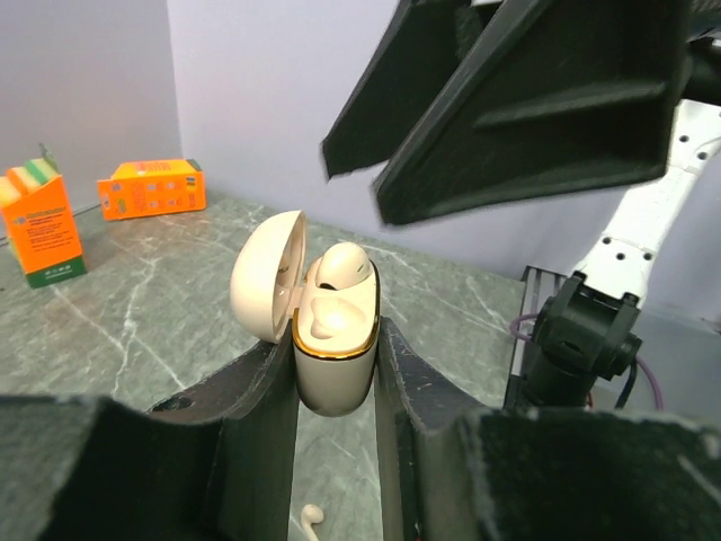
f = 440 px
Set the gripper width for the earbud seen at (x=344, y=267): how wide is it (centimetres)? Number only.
1.6
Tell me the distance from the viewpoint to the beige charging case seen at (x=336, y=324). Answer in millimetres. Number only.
116
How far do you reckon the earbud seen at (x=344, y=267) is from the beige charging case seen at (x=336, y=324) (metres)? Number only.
0.021
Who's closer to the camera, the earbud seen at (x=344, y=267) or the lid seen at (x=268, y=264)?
lid
